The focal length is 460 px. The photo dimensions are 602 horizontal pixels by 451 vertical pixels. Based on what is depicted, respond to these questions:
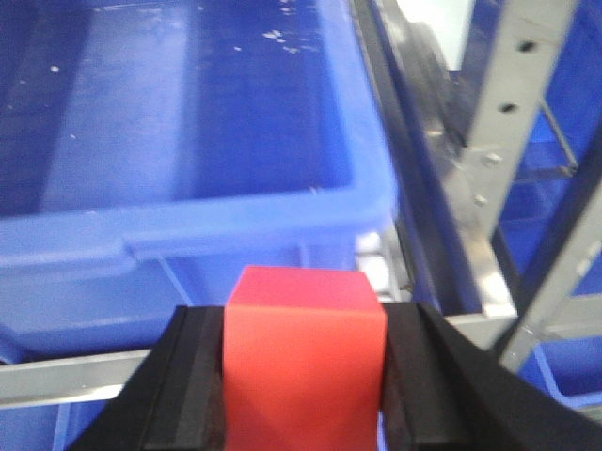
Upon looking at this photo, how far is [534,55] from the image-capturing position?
32.8 centimetres

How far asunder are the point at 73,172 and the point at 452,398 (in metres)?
0.43

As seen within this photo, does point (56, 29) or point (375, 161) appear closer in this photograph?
point (375, 161)

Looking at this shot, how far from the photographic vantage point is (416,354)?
0.298ft

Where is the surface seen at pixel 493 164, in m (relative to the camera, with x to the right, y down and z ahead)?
(0.162, -0.038, 0.400)

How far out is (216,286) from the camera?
10.62 inches

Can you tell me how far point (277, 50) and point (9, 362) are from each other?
1.295ft

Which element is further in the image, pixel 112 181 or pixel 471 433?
pixel 112 181

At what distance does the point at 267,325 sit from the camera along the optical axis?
9.3 centimetres

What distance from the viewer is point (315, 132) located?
17.88 inches

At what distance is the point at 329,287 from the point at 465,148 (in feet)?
1.04

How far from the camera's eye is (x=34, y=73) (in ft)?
1.69

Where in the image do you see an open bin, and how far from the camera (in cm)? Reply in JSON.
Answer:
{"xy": [189, 141], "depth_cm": 45.2}

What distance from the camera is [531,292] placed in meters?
0.55

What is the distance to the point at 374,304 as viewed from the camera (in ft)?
0.32

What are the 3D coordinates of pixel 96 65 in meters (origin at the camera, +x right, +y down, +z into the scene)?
(-0.231, -0.162, 0.522)

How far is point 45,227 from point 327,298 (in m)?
0.15
